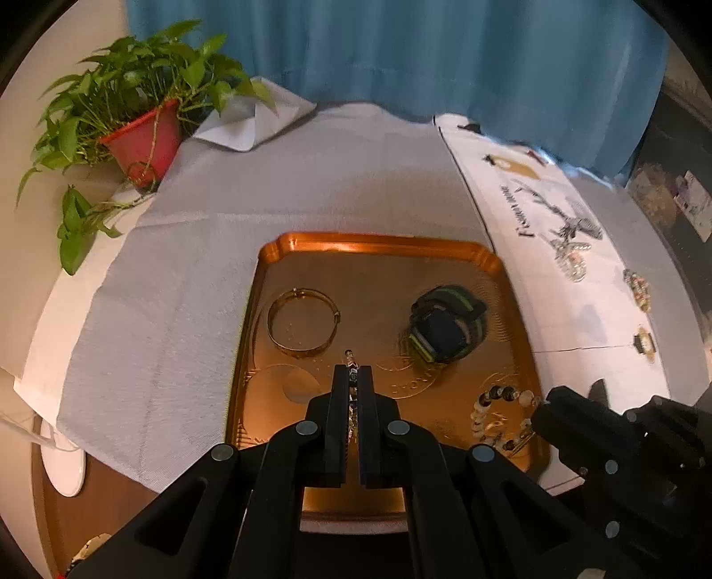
Operator: How far is the spot at pixel (438,279) from me, looking through this camera? A rough figure will do. Spell it out.
Robot: two hundred sixty-six millimetres
Operator: Tell me how far into the scene the spot at pixel (226,390) sits, measured from the camera. A rough figure will do. Spell it out.
Robot: one hundred ninety-eight millimetres
Operator: please estimate depth for the spot at pixel (281,398)
A rough figure will do. Spell it out.
Robot: one hundred ninety-nine millimetres
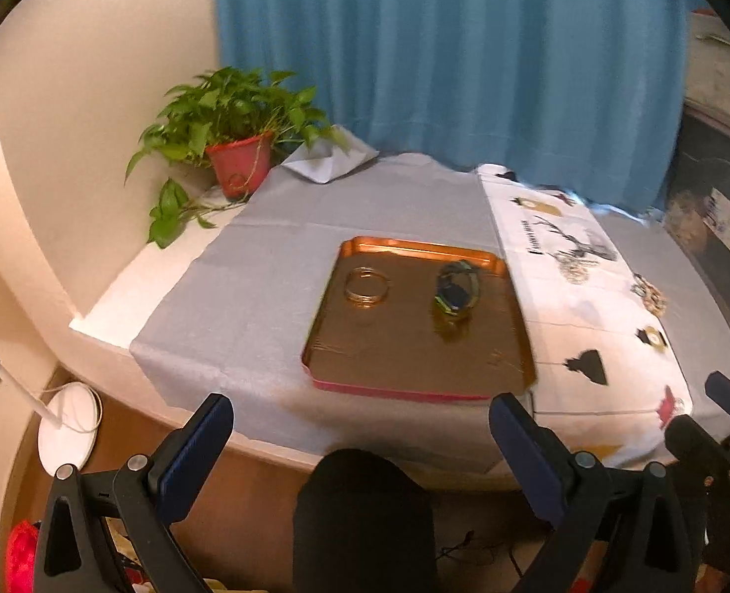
Operator: How far is the spot at pixel (126,232) from me, looking through this camera? A rough figure will do. Spell it out.
Robot: four hundred fifty-four millimetres
Operator: Tell me how far into the scene the spot at pixel (548,131) sits, measured from the camera. A rough figure will do. Spell it out.
Robot: five hundred fifty-eight millimetres
Operator: please estimate depth for the spot at pixel (284,395)
A rough figure will do. Spell it out.
Robot: two hundred ninety-six millimetres
